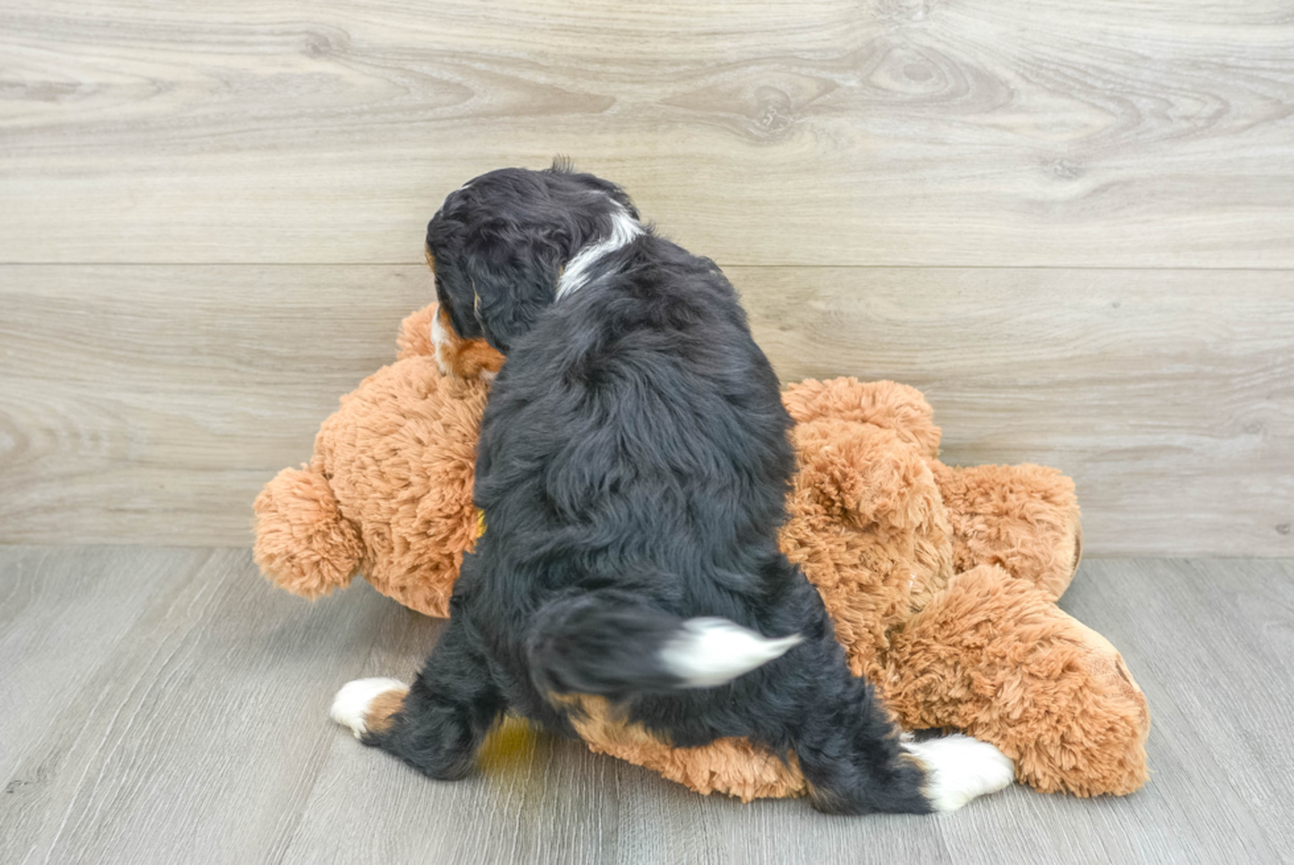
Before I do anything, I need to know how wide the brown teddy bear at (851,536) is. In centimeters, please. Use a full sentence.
Edge to edge, the brown teddy bear at (851,536) spans 20.4 cm.
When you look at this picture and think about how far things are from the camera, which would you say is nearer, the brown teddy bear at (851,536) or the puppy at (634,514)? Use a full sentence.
In the comparison between the brown teddy bear at (851,536) and the puppy at (634,514), the closer to the camera is the puppy.
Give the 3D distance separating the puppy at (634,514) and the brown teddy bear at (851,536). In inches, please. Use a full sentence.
As the crow flies, the puppy at (634,514) to the brown teddy bear at (851,536) is 5.4 in.
